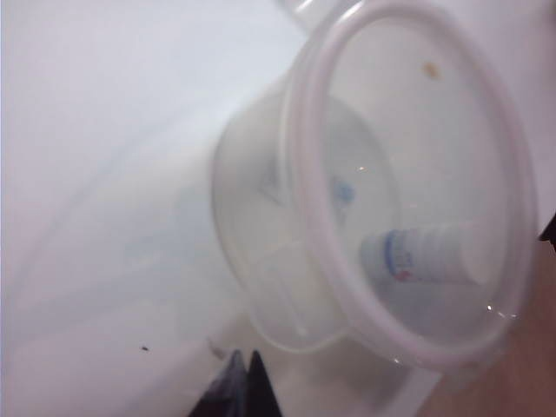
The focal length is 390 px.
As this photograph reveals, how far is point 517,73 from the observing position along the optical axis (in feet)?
1.42

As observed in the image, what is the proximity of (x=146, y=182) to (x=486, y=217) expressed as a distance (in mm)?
188

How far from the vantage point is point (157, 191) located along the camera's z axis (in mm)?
182

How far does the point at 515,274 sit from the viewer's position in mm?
198

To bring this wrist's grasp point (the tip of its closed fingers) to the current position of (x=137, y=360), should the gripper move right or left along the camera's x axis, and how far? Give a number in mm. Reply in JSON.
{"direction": "left", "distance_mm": 53}

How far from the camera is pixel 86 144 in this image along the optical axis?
0.548 feet

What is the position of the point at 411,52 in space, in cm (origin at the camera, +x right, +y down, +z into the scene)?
(6.6, -8.2, 20.7)

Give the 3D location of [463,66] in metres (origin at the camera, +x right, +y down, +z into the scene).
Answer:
(0.095, -0.076, 0.211)

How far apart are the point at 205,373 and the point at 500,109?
0.674ft

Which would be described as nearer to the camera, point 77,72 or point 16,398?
point 16,398

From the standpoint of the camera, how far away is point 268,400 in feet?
0.26

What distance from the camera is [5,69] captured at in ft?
0.51

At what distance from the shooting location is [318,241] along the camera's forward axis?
5.32 inches

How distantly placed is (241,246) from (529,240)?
5.83 inches

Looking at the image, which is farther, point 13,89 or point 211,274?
point 211,274

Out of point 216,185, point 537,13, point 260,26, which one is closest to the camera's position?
point 216,185

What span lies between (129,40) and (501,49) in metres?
0.39

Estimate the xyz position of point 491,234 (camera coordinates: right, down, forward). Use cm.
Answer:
(11.4, 1.4, 22.0)

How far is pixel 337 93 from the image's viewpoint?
25.9 centimetres

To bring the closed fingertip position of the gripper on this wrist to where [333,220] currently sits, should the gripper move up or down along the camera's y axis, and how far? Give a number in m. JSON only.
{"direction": "up", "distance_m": 0.034}

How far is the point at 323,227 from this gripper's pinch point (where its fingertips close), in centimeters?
5.5

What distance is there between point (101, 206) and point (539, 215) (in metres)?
0.42

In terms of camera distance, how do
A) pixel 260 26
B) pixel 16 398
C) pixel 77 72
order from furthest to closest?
pixel 260 26 > pixel 77 72 > pixel 16 398

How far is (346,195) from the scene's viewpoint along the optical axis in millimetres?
250

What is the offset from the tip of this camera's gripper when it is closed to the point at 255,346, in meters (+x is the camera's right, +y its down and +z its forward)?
(-0.006, 0.031, 0.103)

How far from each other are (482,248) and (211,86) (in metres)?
0.16

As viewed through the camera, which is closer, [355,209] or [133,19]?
[133,19]
